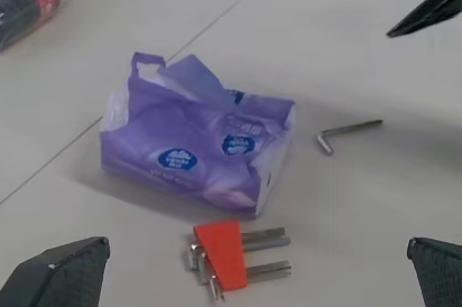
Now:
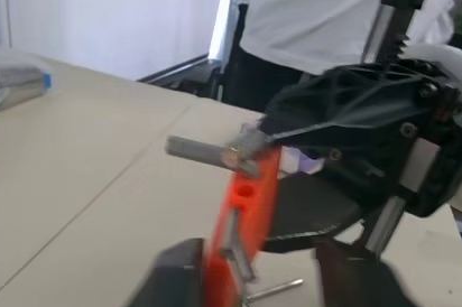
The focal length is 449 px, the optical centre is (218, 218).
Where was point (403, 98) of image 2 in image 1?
moved
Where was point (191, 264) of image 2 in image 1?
on the gripper
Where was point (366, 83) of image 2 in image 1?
moved
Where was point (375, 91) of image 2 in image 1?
moved
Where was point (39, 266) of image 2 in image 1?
hidden
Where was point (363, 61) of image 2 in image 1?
out of view
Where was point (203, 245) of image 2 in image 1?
on the gripper
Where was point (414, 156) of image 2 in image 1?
out of view
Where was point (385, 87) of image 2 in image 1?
moved
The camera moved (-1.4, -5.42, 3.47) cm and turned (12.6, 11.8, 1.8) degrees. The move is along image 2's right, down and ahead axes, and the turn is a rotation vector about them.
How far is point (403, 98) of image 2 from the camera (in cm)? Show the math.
Match in image 1: it moved, so can't triangulate
Estimated depth: about 14.1 cm
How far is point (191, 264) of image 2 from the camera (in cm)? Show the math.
Match in image 1: it moves with the camera, so can't triangulate
Estimated depth: about 8.1 cm
